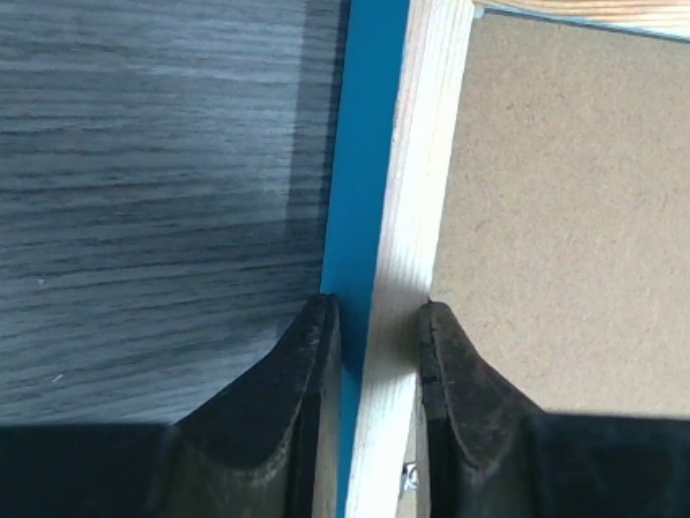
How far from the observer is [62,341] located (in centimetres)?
12.7

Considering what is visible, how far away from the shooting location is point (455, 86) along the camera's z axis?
132mm

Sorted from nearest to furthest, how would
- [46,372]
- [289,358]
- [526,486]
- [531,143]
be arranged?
1. [526,486]
2. [289,358]
3. [46,372]
4. [531,143]

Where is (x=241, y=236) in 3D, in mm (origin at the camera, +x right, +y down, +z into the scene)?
(-20, -5, 137)

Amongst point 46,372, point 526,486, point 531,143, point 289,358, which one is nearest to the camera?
point 526,486

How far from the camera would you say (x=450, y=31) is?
127 millimetres

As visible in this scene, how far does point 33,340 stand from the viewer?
12.4 cm

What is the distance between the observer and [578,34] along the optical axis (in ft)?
0.50

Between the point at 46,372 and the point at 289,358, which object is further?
the point at 46,372

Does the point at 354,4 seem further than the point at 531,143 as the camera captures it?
No

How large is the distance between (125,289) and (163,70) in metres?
0.04

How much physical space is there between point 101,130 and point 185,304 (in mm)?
37

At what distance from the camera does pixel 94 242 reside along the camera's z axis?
123mm

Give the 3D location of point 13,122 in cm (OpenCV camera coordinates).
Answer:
(-5.1, -2.1, 11.0)

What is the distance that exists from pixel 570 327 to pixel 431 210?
70 mm

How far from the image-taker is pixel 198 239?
0.13m

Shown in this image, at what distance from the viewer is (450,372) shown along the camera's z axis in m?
0.10

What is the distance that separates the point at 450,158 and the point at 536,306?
52 mm

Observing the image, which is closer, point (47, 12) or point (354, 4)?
point (47, 12)

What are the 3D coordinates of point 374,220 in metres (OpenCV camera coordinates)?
(0.006, -0.008, 0.134)

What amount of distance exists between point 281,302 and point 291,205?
21 millimetres

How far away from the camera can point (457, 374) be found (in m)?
0.10

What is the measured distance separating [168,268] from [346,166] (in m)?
0.04
